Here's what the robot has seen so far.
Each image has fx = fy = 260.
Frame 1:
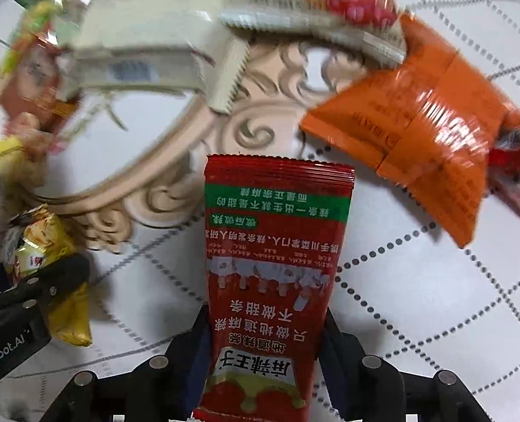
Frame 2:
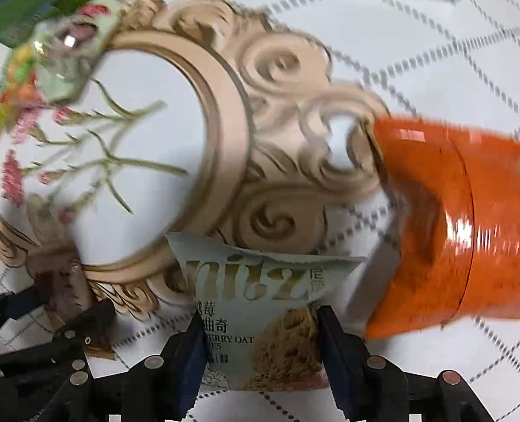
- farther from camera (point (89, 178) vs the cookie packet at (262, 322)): Point (89, 178).
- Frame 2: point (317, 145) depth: 11 cm.
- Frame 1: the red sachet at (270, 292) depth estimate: 8 cm.
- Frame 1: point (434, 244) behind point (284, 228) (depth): 3 cm.
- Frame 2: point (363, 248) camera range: 11 cm.
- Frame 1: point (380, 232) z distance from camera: 12 cm.
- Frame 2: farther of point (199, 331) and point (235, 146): Point (235, 146).
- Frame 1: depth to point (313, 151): 12 cm.
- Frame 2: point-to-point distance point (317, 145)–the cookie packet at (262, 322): 8 cm.
